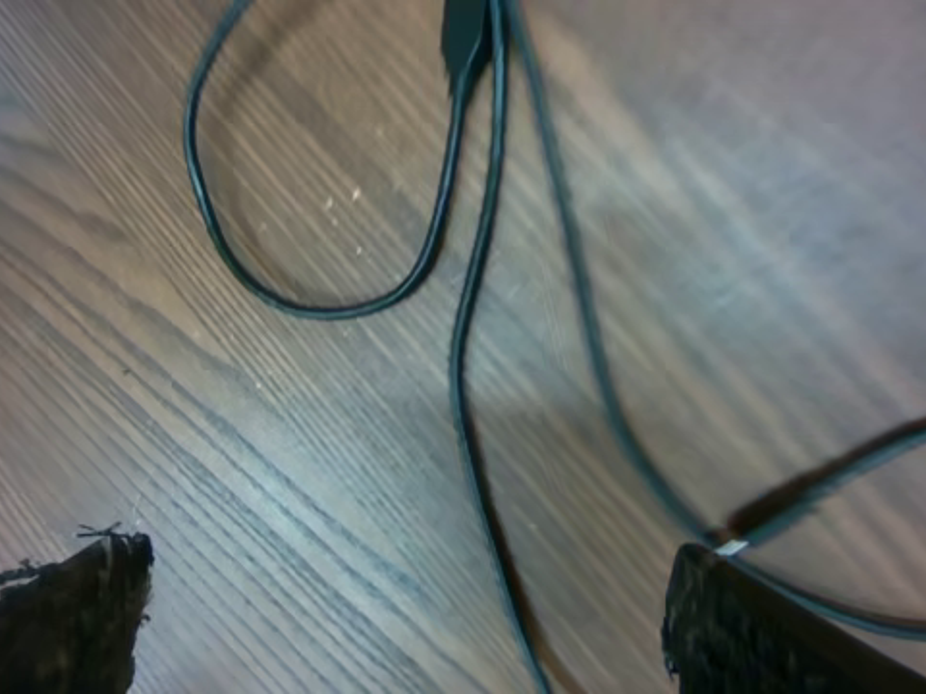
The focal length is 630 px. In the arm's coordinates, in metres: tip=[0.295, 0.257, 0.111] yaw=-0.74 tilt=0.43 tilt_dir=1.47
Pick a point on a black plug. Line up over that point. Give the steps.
Black plug: at (471, 60)
Spot straight below the gripper: (508, 417)
Gap right in the picture ~ -0.014 m
Gap up in the picture ~ 0.117 m
Picture right, in the arm's axes = (cos(yaw), sin(yaw)) = (cos(-0.74), sin(-0.74)) = (0.738, -0.674)
Picture up, in the arm's axes = (-sin(yaw), cos(yaw)) = (0.674, 0.738)
Move = gap right * picture right + gap up * picture up = -0.014 * (0.738, -0.674) + 0.117 * (0.674, 0.738) = (0.069, 0.096) m
Target = tip + move = (0.295, 0.257) + (0.069, 0.096) = (0.364, 0.353) m
Distance to move = sqrt(0.069**2 + 0.096**2) = 0.118 m
Lined up already (within 0.02 m)? 0.118 >= 0.02, so no
